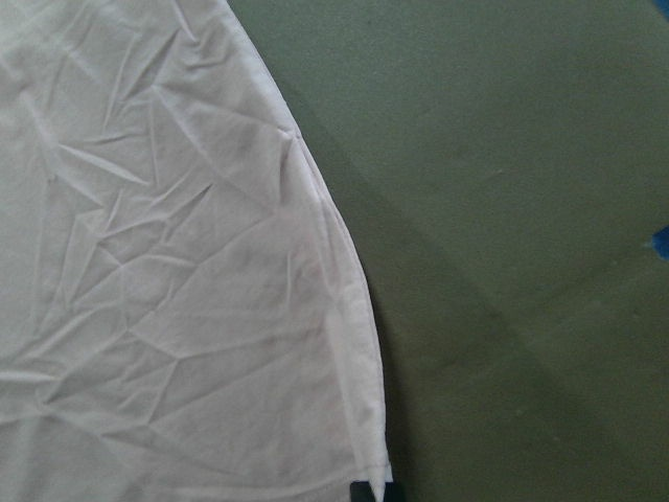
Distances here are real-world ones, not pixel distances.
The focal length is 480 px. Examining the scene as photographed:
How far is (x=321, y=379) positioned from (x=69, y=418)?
0.120 metres

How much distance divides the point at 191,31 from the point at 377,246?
13.2 centimetres

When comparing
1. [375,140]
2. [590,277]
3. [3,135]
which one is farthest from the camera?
[3,135]

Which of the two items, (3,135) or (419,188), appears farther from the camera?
(3,135)

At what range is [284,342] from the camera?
7.94 inches

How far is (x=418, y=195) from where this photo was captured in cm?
19.6

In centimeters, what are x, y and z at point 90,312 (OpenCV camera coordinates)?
(-11.3, 2.9, 22.2)

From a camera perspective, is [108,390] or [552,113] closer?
[552,113]

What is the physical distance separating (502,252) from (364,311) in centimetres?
5.8

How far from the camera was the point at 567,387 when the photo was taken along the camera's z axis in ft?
0.585

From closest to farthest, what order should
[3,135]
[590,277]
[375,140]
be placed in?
[590,277] → [375,140] → [3,135]

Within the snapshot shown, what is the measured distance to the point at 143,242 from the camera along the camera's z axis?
0.720 feet

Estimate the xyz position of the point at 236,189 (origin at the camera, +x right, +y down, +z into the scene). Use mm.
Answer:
(-43, -26, 211)

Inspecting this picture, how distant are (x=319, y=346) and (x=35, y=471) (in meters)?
0.148

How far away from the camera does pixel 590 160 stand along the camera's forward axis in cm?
18.3

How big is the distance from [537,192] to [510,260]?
1.11 inches

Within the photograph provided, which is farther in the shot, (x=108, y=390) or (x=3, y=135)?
(x=3, y=135)

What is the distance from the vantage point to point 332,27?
210 millimetres

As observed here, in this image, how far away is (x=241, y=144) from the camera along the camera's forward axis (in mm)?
212

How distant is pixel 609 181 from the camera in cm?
18.1

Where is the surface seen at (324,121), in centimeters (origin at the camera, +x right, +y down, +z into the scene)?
(-0.5, -5.5, 20.7)

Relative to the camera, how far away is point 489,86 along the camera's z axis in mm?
193

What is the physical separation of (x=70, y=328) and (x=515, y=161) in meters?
0.209
